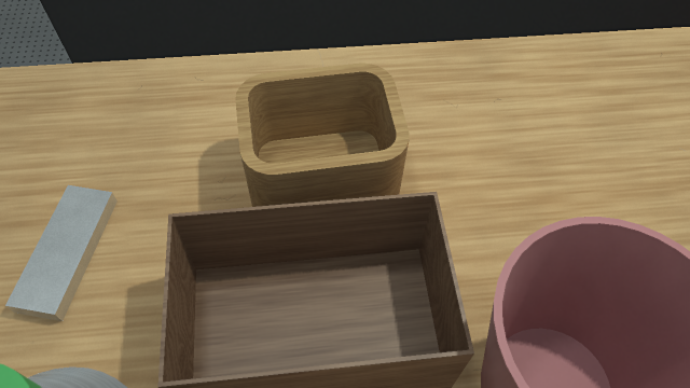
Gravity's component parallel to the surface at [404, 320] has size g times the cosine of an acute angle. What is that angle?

90°

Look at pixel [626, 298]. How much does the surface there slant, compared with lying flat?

81°

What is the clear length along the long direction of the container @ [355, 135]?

2.7 inches

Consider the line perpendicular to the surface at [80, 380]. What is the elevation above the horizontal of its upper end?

25°

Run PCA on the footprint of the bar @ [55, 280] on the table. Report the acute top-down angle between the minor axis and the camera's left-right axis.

8°

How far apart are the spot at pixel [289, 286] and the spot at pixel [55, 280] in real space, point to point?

4.5 inches

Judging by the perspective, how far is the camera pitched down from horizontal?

57°

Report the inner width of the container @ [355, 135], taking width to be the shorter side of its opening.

2.0 inches

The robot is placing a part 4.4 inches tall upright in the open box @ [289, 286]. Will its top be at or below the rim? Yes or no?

no

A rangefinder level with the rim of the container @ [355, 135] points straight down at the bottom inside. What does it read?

1.9 inches

